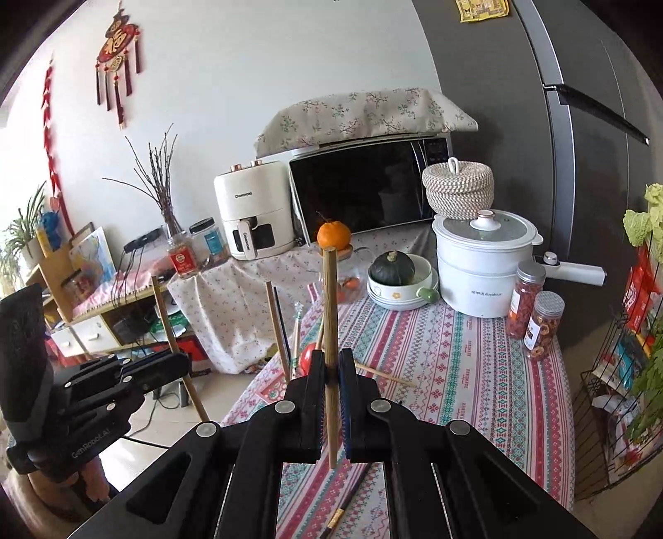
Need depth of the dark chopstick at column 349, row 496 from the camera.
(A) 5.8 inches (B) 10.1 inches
B
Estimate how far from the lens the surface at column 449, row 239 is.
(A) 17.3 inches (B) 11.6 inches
A
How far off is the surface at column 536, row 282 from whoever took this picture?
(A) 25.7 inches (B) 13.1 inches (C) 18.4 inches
B
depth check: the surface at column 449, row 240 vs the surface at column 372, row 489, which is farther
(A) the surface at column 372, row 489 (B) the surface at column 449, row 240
B
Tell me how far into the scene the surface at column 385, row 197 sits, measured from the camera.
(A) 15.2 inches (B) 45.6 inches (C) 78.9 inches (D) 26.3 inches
D
